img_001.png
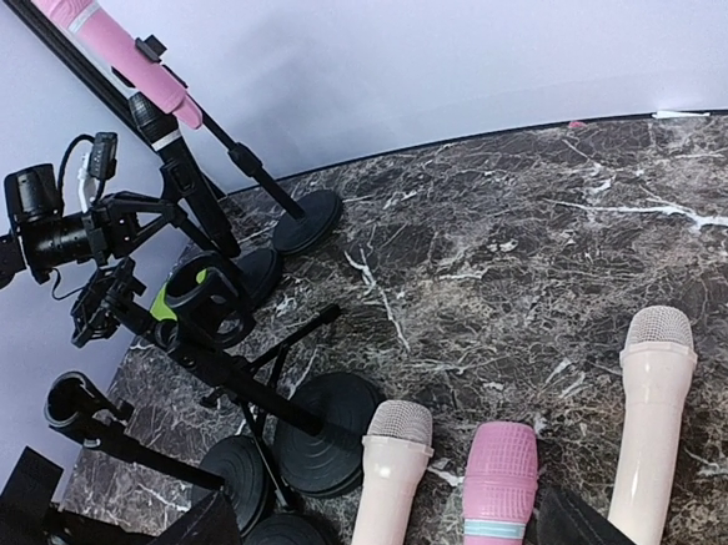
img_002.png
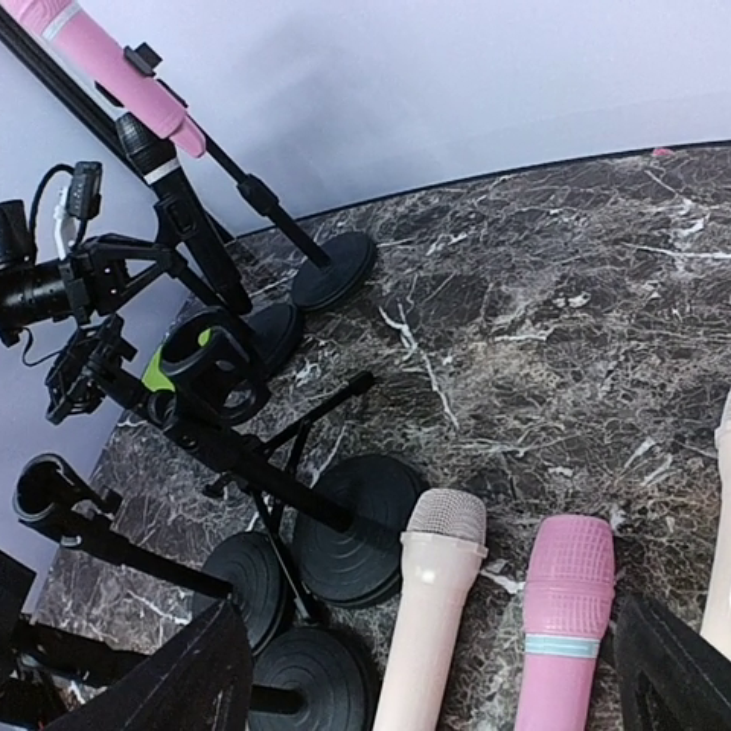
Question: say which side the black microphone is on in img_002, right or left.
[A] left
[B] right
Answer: [A] left

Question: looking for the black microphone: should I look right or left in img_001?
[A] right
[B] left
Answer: [B] left

